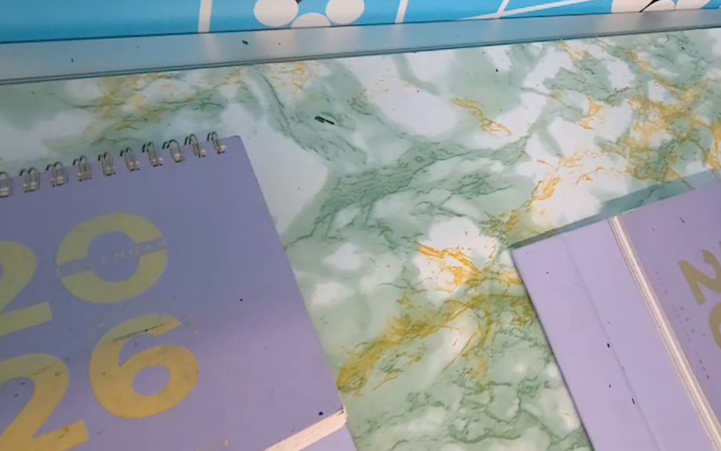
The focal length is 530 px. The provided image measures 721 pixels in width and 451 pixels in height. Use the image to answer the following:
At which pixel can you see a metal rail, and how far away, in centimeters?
(320, 45), 35.3 centimeters

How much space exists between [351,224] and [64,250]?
0.113 metres

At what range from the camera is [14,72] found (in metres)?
0.305

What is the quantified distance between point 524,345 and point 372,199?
0.366ft

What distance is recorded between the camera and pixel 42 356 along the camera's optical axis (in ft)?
0.770

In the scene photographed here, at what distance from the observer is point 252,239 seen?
0.263 m

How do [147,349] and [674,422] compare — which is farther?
[674,422]

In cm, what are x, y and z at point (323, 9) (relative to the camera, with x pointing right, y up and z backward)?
(-1.8, 12.7, -35.4)

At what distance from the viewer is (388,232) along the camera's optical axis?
11.45 inches

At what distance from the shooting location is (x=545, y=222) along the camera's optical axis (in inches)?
12.27

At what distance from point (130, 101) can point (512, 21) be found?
0.859 ft

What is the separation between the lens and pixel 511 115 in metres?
0.340

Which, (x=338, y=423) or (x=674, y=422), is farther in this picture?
(x=674, y=422)

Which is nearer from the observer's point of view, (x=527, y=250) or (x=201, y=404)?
(x=201, y=404)

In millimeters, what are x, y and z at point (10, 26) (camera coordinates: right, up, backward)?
(-156, 89, -316)

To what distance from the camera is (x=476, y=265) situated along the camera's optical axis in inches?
11.47

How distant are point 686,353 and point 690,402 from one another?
28 mm

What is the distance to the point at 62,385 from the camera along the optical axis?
0.231 m
